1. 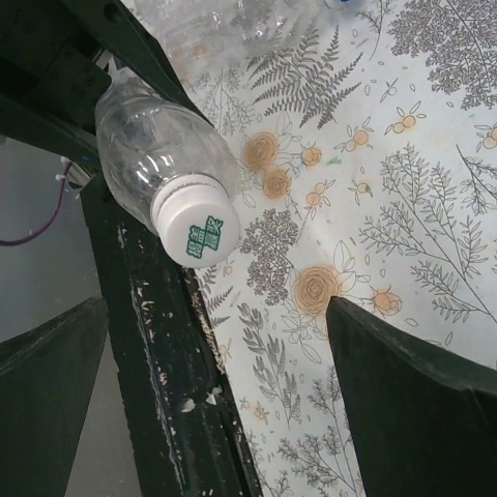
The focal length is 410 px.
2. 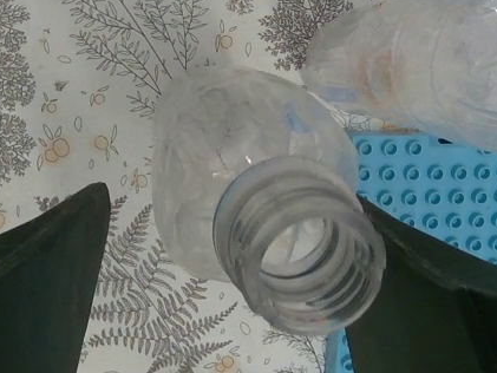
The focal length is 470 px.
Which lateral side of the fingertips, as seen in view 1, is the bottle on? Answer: left
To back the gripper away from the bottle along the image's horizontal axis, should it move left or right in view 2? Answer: left
